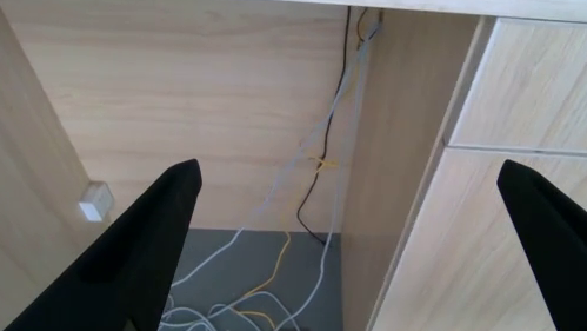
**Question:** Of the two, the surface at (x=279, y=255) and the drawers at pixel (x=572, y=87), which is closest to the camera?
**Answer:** the drawers at pixel (x=572, y=87)

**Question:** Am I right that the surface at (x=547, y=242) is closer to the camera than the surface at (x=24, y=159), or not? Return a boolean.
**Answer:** true

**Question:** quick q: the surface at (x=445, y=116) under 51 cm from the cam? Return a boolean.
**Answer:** true

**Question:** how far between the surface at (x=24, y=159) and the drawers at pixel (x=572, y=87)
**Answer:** 98.7 cm

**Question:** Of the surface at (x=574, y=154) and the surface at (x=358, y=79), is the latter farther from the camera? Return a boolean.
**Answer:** true

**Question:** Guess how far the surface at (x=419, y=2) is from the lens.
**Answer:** 29.3 cm

